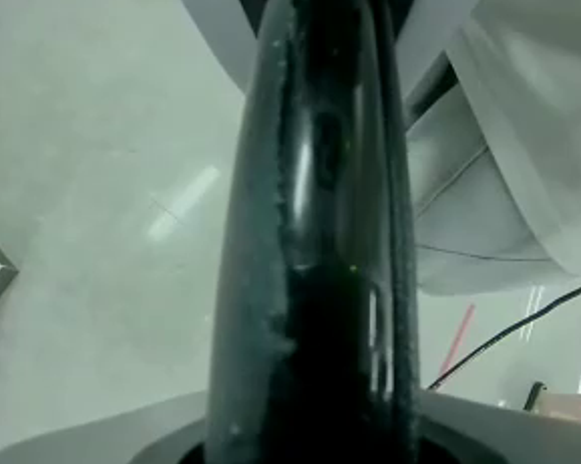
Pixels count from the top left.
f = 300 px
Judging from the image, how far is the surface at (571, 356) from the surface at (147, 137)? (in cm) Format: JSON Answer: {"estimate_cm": 232.3}
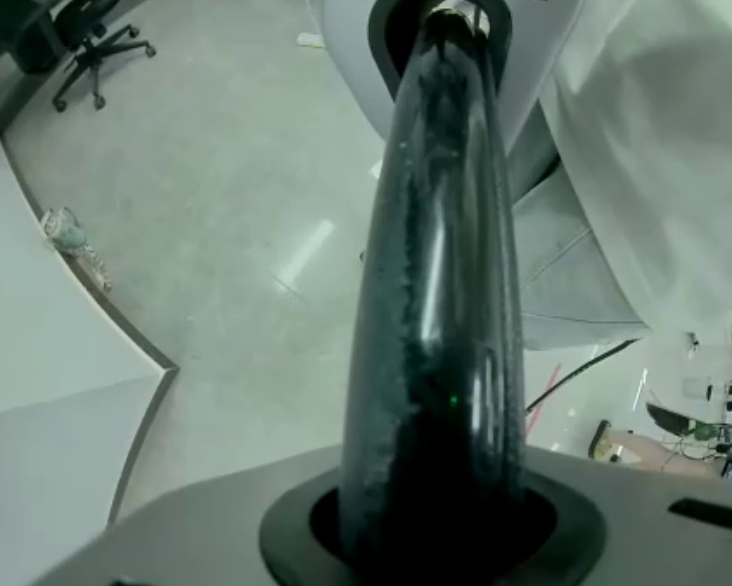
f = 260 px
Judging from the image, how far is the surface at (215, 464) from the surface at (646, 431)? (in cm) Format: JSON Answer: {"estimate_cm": 274.6}
